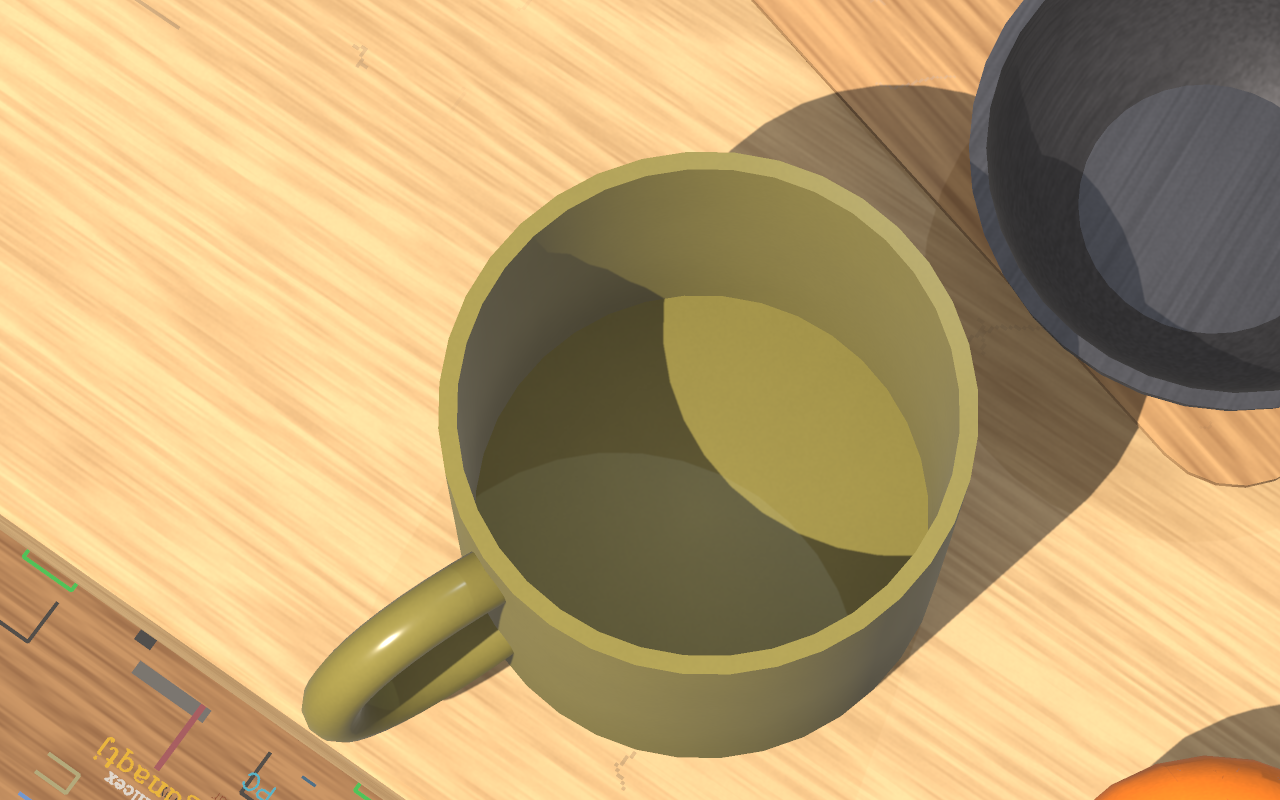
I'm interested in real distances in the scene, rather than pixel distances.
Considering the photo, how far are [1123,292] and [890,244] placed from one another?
8.7 cm

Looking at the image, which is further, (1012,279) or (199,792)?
(199,792)

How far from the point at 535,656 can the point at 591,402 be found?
63mm

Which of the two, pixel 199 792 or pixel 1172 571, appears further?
pixel 199 792

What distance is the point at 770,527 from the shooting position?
72.7 centimetres

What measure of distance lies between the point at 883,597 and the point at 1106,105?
135 mm

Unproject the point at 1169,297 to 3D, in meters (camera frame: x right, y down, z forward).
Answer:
(0.095, -0.018, 0.735)

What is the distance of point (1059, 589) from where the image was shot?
72.8 cm

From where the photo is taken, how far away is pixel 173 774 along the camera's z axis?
1639 mm

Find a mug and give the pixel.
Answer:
(684, 465)

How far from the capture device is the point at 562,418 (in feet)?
2.40

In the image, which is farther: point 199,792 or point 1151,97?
point 199,792

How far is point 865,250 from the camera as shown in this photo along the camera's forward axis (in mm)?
676

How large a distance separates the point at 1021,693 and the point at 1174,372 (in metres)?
0.06

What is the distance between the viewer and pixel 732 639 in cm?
72.1

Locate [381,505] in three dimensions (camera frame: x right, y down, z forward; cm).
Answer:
(-4.6, 1.9, 73.2)

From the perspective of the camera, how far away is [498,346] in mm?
694

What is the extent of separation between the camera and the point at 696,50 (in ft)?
2.47
